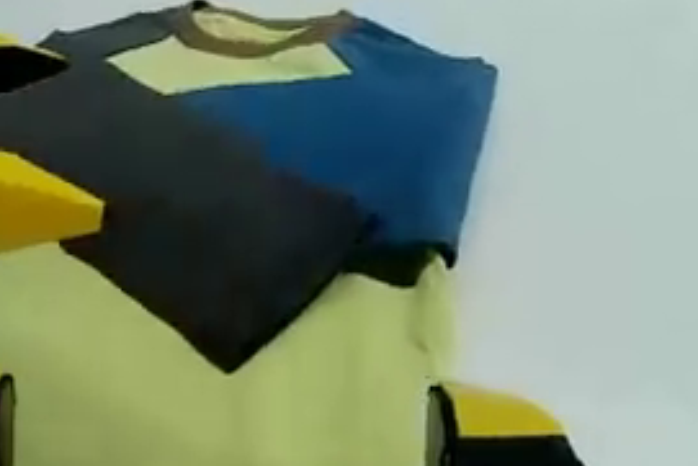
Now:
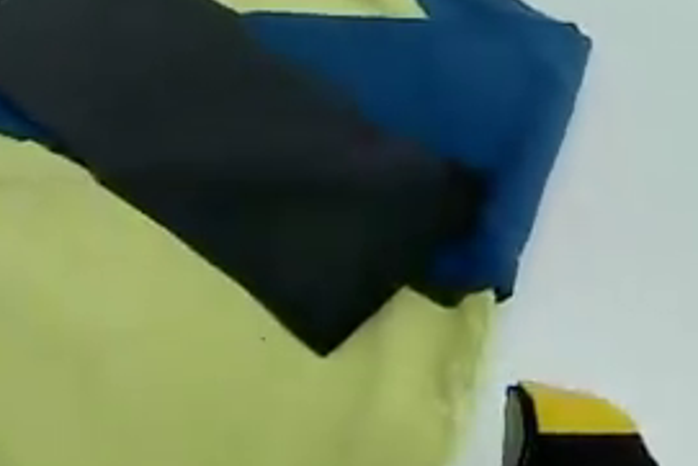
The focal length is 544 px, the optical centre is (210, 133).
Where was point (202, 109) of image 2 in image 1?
[169, 166]
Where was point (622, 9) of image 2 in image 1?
[522, 42]
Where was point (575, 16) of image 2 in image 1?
[481, 53]
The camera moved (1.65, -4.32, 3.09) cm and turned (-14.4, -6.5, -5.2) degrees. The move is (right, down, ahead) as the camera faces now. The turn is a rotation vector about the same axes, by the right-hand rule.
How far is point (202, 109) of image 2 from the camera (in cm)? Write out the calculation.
In image 1: (169, 166)
Lens distortion: small
With the camera's turn undone = (169, 166) rotated by (14.4, 6.5, 5.2) degrees = (234, 27)
Parallax in y = 27 - 109 = -82 px
Pixels from centre = 27 - 133 = -106 px
Depth = (focal length * move down - pixels from centre * move ahead) / parallax = (544 * (-4.32) - (-106) * 3.09) / (-82) = (-2350.08 - (-327.54)) / (-82) = -2022.54 / (-82) = 24.7 cm
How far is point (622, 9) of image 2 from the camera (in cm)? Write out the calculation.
In image 1: (522, 42)
Lens distortion: too large to triangulate
Estimated depth ~ 23.9 cm
